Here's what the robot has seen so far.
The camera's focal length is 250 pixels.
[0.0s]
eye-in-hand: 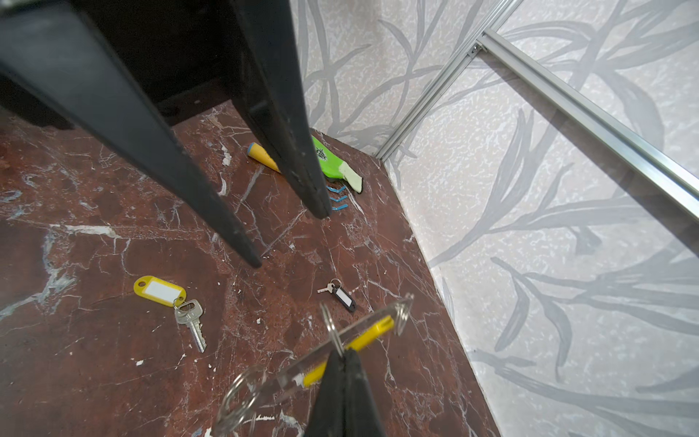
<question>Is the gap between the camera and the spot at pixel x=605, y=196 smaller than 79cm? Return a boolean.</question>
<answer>True</answer>
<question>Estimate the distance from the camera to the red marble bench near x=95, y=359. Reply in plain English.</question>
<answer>It's 21.0cm away.</answer>
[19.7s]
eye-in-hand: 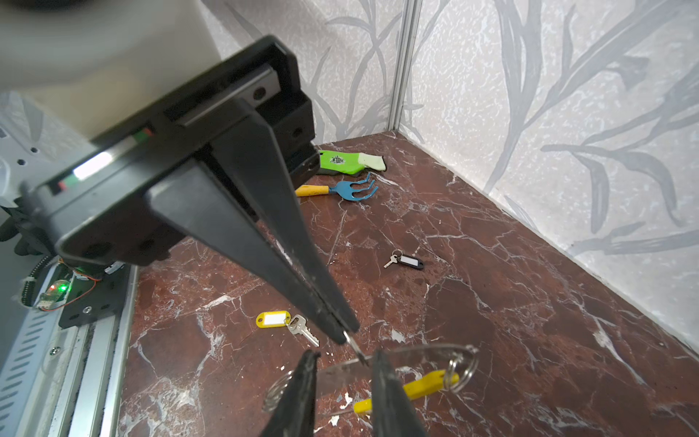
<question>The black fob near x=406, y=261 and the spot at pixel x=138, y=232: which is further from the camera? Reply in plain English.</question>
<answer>The black fob near x=406, y=261.</answer>
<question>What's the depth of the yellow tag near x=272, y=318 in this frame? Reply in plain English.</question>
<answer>Roughly 35.6cm from the viewpoint.</answer>
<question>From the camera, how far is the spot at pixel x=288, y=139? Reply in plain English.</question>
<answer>I'd say 12.3cm.</answer>
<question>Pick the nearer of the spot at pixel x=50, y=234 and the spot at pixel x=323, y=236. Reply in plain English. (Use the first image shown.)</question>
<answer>Should be the spot at pixel x=50, y=234.</answer>
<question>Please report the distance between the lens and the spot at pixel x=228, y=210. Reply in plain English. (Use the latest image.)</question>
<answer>The spot at pixel x=228, y=210 sits about 8.1cm away.</answer>
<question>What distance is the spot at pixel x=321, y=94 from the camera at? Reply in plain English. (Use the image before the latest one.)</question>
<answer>Close to 67.5cm.</answer>
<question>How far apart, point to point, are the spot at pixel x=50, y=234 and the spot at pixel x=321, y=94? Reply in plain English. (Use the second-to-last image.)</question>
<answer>It's about 59.7cm.</answer>
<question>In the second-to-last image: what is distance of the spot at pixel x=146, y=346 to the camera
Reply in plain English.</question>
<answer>Looks like 23.3cm.</answer>
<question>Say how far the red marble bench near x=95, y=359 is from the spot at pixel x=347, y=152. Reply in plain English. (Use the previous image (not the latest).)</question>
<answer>My estimate is 61.9cm.</answer>
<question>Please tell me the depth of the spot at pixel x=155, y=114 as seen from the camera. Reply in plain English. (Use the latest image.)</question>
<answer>I'd say 8.4cm.</answer>
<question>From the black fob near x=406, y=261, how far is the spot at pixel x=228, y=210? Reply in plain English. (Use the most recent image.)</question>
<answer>Straight line: 38.8cm.</answer>
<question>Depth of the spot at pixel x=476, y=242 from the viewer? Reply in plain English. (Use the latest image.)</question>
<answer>It's 47.7cm away.</answer>
